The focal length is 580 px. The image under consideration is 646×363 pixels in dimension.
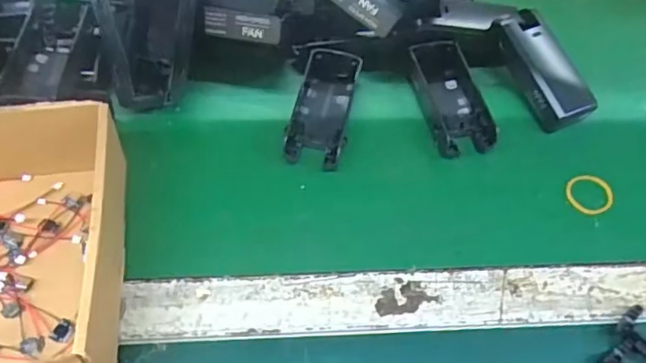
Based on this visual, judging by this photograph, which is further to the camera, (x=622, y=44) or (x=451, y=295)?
(x=622, y=44)

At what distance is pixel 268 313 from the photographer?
380 mm

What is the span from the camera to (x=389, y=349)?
1.222 ft

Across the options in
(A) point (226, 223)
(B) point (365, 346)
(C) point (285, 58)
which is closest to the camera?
(B) point (365, 346)

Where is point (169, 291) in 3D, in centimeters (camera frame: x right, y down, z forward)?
(-10.2, 7.3, 38.5)

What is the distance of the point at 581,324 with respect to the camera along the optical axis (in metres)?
0.389

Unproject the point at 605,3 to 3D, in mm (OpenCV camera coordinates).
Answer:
(276, -174, 563)

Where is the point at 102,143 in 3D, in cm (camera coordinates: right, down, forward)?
(-13.8, -2.4, 36.1)

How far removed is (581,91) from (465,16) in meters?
0.115

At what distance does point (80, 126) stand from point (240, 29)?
15.1 cm

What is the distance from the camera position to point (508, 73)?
0.492 metres

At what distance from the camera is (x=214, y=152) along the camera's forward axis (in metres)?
0.459

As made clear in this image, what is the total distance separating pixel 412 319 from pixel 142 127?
0.832 feet

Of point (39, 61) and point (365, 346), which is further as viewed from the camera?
point (39, 61)

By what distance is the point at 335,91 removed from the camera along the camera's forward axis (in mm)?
490

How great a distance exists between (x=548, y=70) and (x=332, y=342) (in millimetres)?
283

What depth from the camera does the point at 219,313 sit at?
0.379 meters

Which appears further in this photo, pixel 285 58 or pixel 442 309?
pixel 285 58

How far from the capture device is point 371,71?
51.0 centimetres

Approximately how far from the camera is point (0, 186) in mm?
416

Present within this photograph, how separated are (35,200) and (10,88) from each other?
0.306 ft

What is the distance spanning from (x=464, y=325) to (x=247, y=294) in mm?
147

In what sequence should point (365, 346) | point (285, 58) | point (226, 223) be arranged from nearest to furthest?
point (365, 346)
point (226, 223)
point (285, 58)
